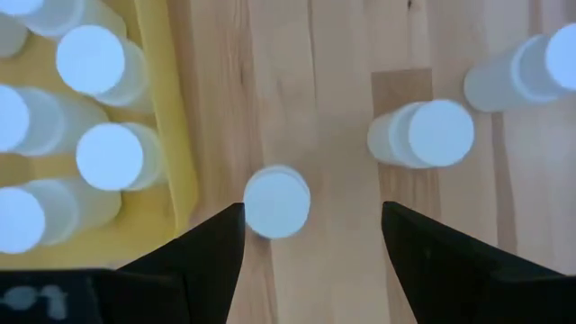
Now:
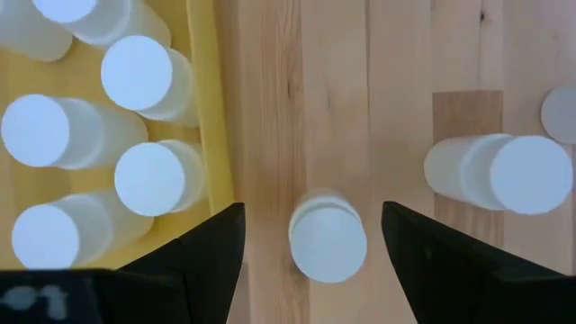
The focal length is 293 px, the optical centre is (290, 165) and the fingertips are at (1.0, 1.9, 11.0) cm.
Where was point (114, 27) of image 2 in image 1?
[68, 20]
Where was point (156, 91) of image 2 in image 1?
[110, 75]
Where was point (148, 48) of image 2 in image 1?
[100, 36]
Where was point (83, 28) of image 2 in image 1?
[36, 21]
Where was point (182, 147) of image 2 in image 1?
[139, 127]
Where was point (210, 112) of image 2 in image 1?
[165, 97]
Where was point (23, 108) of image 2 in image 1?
out of view
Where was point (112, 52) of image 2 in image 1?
[64, 41]
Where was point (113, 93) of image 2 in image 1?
[68, 77]
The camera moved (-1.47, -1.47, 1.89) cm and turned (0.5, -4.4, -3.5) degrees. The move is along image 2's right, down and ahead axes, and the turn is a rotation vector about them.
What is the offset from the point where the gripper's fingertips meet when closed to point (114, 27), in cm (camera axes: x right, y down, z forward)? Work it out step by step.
Match in image 1: (68, 20)
Lens distortion: small
Corrected for the turn = (68, 20) rotated by (-0.5, 4.4, 3.5) degrees = (111, 19)
Disparity in y = 19 − 27 = -8 px, too small to triangulate
Depth ≈ 15.2 cm
Right of the camera ≈ -9.3 cm
Down from the camera ≈ -7.3 cm
Offset = (right, down, depth) − fingertips = (-9.3, -7.3, 15.2) − (1.0, 1.9, 11.0) = (-10.3, -9.2, 4.2) cm
Would closing now pinch that exact spot? no
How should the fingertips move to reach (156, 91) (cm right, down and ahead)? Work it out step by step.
Match in image 1: (110, 75)
Lens distortion: small
Corrected for the turn = (110, 75) rotated by (-0.5, 4.4, 3.5) degrees = (145, 72)
Disparity in y = 72 − 91 = -19 px
Pixels from centre = 72 − 165 = -93 px
Depth = (focal length × move down − pixels from centre × move ahead) ÷ disparity = (293 × (-1.47) − (-93) × 1.89) ÷ (-19) = (-430.71 − (-175.77)) ÷ (-19) = -254.94 ÷ (-19) = 13.4 cm
Right of the camera = (x − centre x) × depth ÷ focal length = (156 − 290) × 13.4 ÷ 293 = -6.1 cm
Down from the camera = (y − centre y) × depth ÷ focal length = (91 − 165) × 13.4 ÷ 293 = -3.4 cm
Offset = (right, down, depth) − fingertips = (-6.1, -3.4, 13.4) − (1.0, 1.9, 11.0) = (-7.1, -5.3, 2.4) cm
Would closing now pinch that exact spot? no
